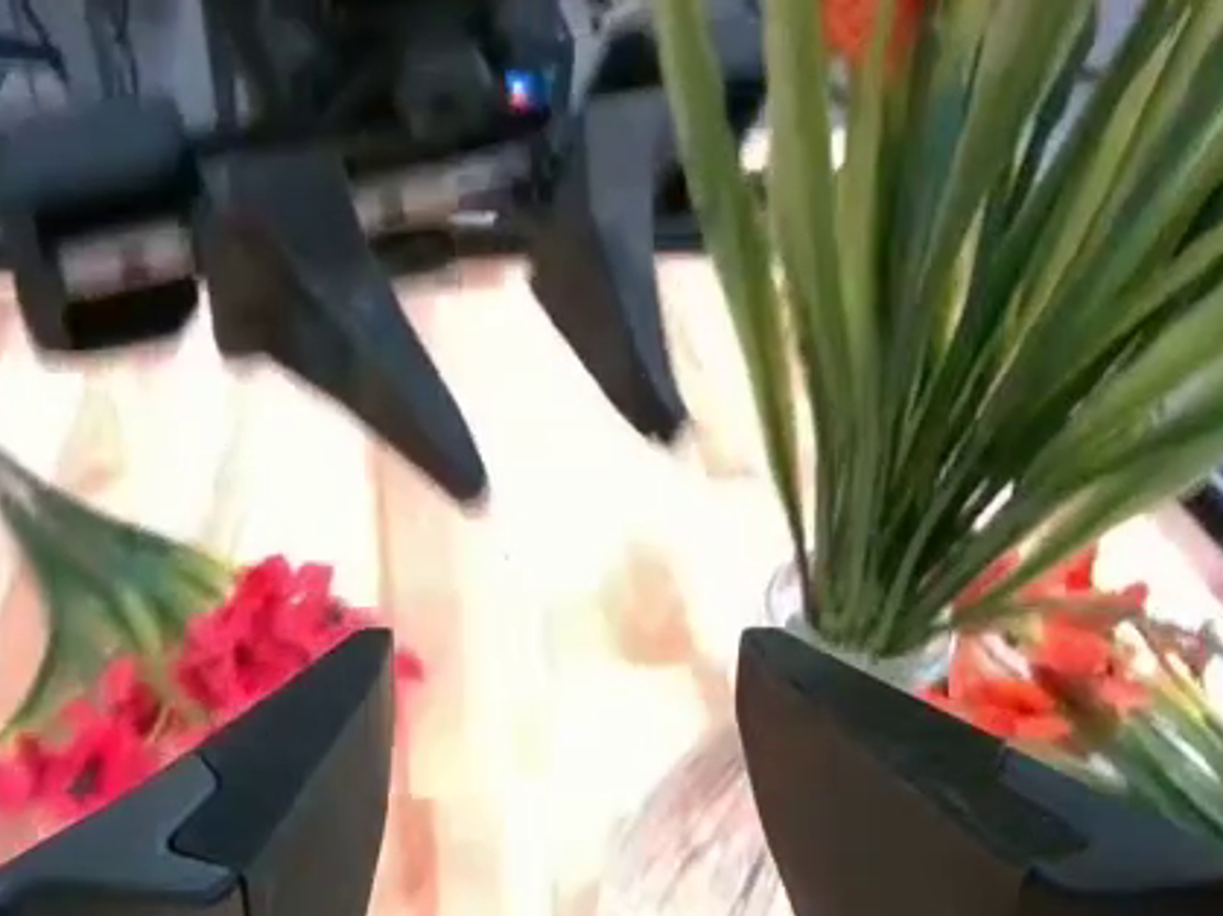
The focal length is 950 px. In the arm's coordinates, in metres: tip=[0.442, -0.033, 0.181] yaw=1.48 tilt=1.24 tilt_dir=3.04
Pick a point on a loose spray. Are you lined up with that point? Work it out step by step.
Loose spray: pixel (112, 669)
Spot straight below the gripper: below the image
Offset right in the image ≈ -0.133 m
Offset up in the image ≈ 0.133 m
Image right, in the arm's axes = (cos(yaw), sin(yaw)) = (cos(1.48), sin(1.48)) = (0.091, 0.996)
Image up, in the arm's axes = (-sin(yaw), cos(yaw)) = (-0.996, 0.091)
Move = offset right × image right + offset up × image up = -0.133 × (0.091, 0.996) + 0.133 × (-0.996, 0.091) = (-0.145, -0.120) m
New position = tip + move = (0.442, -0.033) + (-0.145, -0.120) = (0.297, -0.153) m
Length of the move = √((-0.145)² + (-0.120)²) = 0.188 m
Lined up (within 0.02 m)? 0.188 ≥ 0.02, so no
